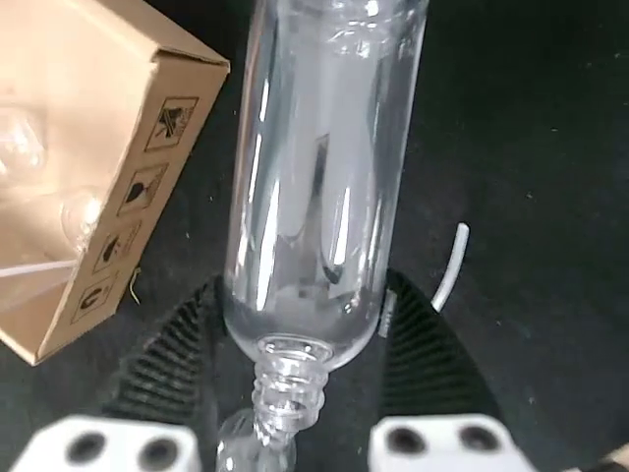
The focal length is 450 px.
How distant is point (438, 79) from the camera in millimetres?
165

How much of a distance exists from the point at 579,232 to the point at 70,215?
237 millimetres

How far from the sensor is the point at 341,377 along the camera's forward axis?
0.216m

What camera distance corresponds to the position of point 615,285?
0.543 feet

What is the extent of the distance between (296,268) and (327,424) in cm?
14.7

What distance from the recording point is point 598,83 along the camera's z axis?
0.149 m

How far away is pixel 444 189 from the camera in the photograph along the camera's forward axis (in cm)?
17.5

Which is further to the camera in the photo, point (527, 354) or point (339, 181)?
point (527, 354)

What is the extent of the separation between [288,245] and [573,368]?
0.140 meters

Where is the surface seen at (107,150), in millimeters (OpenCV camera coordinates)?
(-98, -38, 218)

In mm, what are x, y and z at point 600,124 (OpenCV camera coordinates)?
(99, -36, 152)

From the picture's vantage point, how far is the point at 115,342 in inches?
10.15

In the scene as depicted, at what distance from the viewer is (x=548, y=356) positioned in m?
0.181

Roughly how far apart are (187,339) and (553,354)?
15.0 centimetres

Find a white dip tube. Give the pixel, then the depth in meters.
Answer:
(454, 267), 0.182 meters

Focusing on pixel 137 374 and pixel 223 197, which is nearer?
pixel 137 374

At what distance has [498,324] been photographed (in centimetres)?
18.4

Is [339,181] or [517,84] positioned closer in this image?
[339,181]
